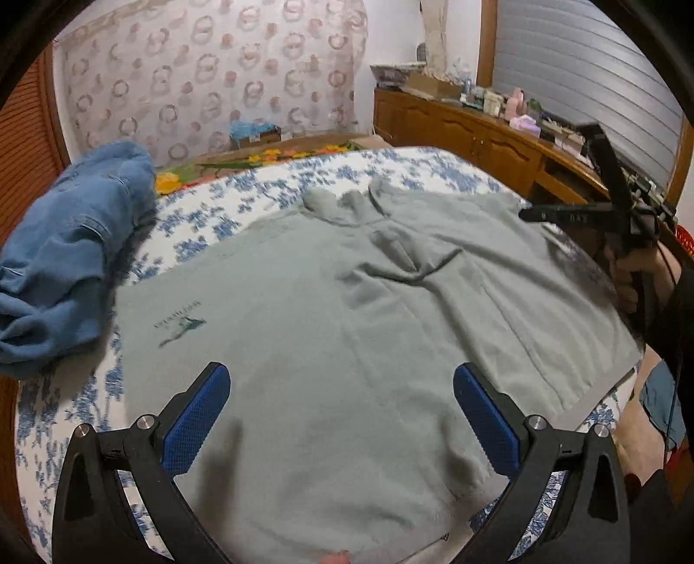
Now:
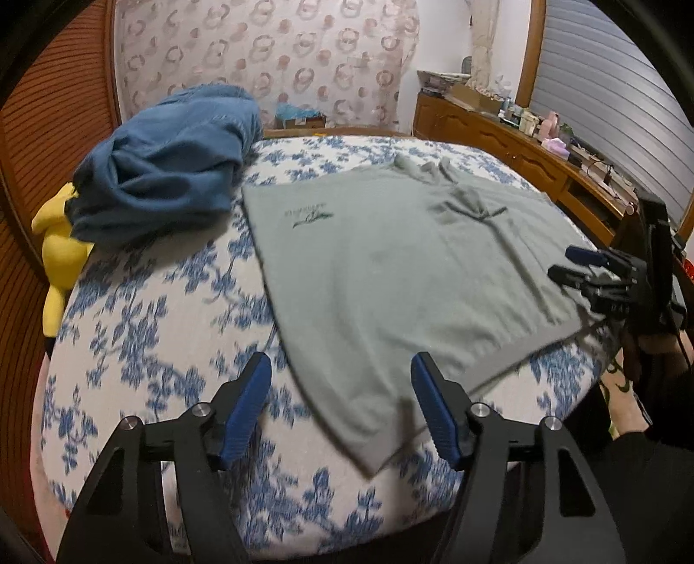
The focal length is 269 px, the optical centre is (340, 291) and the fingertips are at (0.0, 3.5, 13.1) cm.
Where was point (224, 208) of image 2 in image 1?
[92, 335]
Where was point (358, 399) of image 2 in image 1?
out of view
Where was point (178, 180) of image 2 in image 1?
[38, 324]
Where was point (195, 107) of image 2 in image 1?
[59, 203]
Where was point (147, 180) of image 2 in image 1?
[17, 326]
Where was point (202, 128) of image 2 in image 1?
[50, 247]
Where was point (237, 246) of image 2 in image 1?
[112, 380]
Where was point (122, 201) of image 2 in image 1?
[6, 349]
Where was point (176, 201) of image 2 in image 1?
[44, 345]
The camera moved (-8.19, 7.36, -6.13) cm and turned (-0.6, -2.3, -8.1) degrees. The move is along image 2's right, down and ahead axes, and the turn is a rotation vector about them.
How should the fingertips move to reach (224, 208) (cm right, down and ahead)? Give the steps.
In image 1: (92, 335)
Lens distortion: too large to triangulate
Depth: about 19.6 cm
Right of the camera: about -9.4 cm
Down from the camera: about -6.8 cm
From the fingertips = (right, down, depth) - fingertips = (-9.4, -6.8, 19.6) - (0.0, 3.5, 13.1) = (-9.4, -10.3, 6.5) cm
Between the fingers? no
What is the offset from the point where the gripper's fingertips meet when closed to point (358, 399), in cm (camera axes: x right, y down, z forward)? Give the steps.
In image 1: out of view, so can't triangulate
Depth: about 12.5 cm
Right of the camera: about 0.9 cm
Down from the camera: about 5.3 cm
From the fingertips = (right, down, depth) - fingertips = (0.9, 5.3, 12.5) - (0.0, 3.5, 13.1) = (0.9, 1.8, -0.6) cm
Between the fingers? maybe
